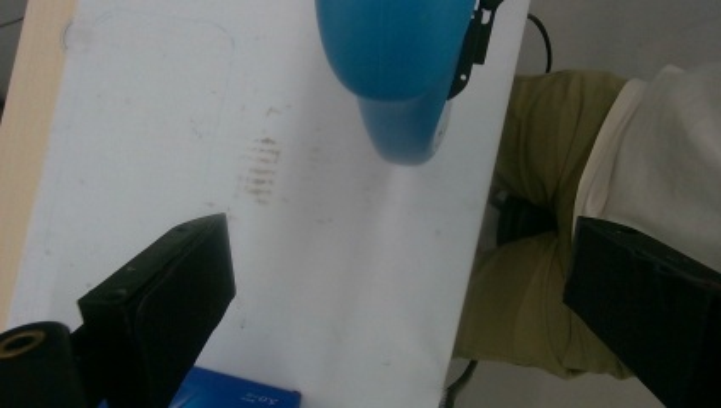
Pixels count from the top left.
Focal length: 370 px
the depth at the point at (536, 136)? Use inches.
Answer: 19.3
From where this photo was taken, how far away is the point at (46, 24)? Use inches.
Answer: 17.0
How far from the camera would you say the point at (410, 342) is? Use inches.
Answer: 15.3
